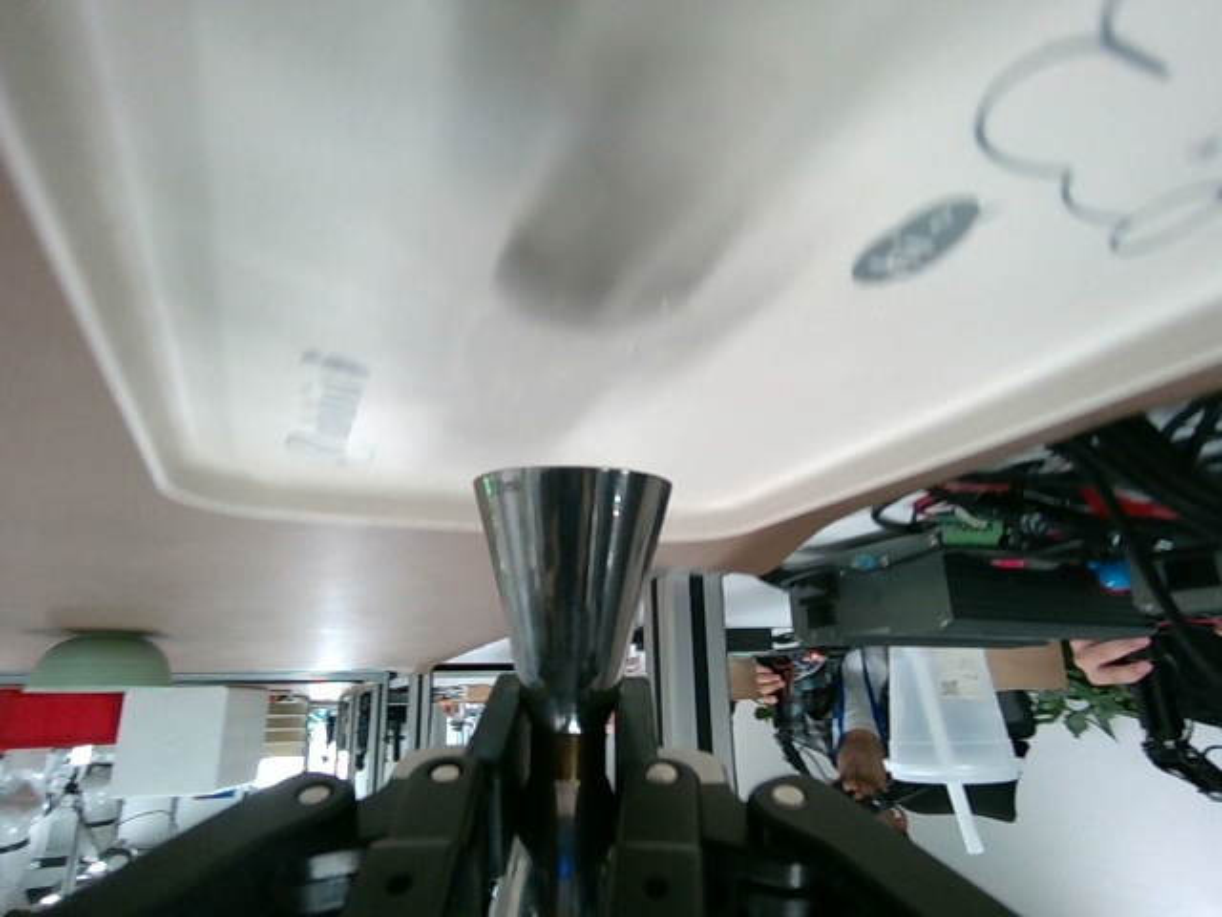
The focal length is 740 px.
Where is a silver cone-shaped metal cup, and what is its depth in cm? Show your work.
Location: (569, 533)
Opposite edges: (572, 469), (572, 732)
Span in the image = 732 − 469 = 263 px
Actual span ≈ 4.9 cm
Depth = focal length × actual span ÷ span in the image = 740 × 4.9 ÷ 263 = 13.8 cm
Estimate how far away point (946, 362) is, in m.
0.19
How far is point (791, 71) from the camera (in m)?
0.10
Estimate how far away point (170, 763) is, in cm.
206.5
